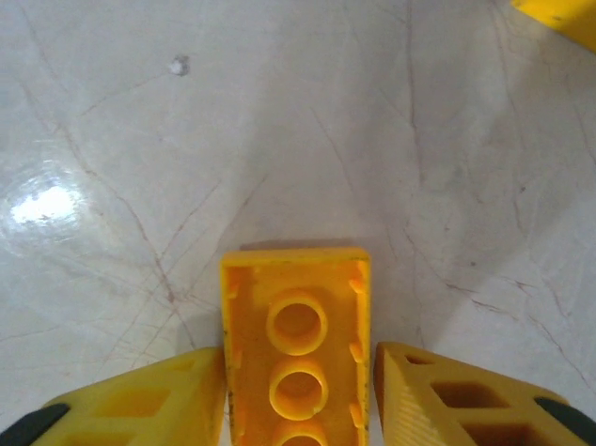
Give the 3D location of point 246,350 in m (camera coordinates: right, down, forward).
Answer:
(-0.012, 0.030, 0.085)

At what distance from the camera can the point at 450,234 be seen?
0.092 meters

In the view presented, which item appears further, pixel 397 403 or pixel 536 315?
pixel 536 315

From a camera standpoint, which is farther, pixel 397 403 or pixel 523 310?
pixel 523 310

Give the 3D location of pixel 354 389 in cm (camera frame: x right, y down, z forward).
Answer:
(1.4, 4.0, 8.8)

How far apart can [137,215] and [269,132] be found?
0.120 ft

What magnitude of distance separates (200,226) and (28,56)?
0.052m

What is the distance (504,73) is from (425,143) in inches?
0.97

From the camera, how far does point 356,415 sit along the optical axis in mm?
88

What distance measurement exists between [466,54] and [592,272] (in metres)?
0.066

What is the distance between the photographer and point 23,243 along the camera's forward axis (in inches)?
3.35

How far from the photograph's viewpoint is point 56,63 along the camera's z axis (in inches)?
3.16

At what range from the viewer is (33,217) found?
0.277 ft

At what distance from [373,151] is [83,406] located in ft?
0.254

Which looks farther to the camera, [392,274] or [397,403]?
[392,274]

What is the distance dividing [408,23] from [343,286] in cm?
6.2

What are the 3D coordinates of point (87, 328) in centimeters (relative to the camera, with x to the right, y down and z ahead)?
(-5.2, 2.6, 8.9)

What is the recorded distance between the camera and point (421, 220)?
91 millimetres

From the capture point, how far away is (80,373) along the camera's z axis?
91 millimetres

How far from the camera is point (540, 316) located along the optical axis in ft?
0.320

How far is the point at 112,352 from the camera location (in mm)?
91
